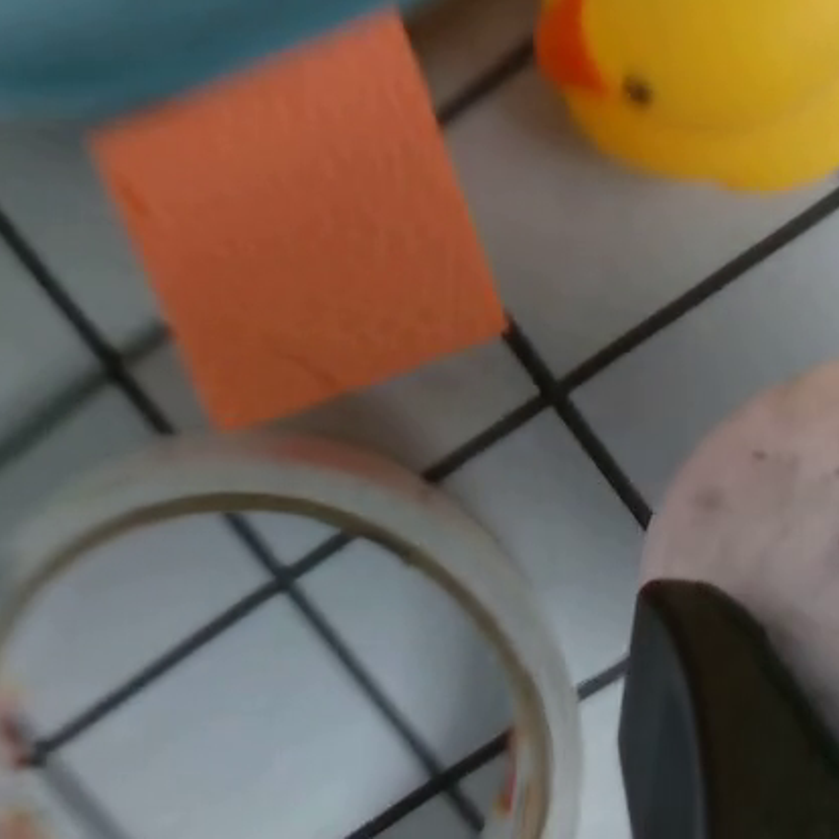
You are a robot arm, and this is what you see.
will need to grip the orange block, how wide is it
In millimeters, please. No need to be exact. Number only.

37

